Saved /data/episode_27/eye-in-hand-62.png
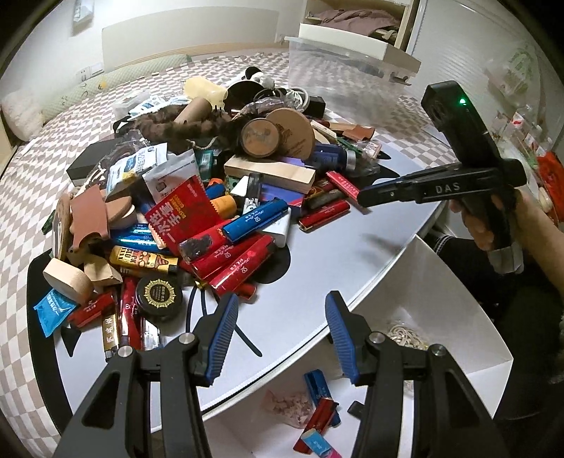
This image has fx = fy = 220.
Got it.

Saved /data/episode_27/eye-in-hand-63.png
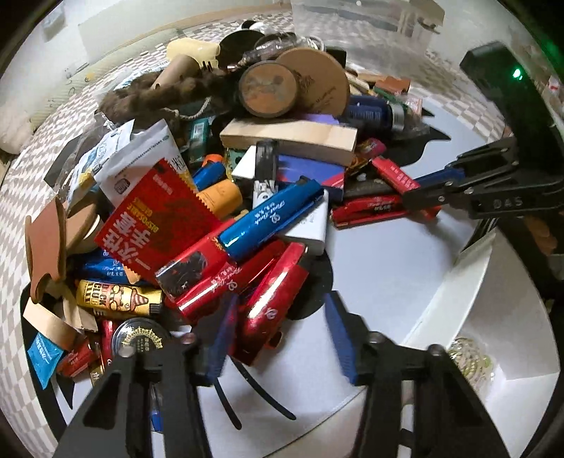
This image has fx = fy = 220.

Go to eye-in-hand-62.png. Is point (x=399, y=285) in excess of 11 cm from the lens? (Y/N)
Y
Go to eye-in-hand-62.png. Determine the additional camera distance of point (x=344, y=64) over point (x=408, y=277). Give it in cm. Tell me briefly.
by 13.0 cm
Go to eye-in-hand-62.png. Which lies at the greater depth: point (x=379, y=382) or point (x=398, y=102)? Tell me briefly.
It's point (x=398, y=102).
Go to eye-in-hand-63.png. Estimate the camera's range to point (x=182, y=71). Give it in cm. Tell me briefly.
About 17.0 cm from the camera.
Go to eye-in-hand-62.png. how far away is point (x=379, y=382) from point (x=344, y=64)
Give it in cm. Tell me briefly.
Best guess: 55.0 cm.
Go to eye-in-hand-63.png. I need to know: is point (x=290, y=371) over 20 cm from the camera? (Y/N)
N
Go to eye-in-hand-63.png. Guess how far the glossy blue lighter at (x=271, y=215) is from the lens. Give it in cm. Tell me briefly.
I'd say 13.4 cm.
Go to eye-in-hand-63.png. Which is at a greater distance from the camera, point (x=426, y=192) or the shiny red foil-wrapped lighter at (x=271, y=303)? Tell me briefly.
Point (x=426, y=192) sits farther back.
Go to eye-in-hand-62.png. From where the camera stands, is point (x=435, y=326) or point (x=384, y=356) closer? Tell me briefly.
Should be point (x=384, y=356).
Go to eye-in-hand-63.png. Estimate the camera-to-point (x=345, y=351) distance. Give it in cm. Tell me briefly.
Looks like 7.4 cm.
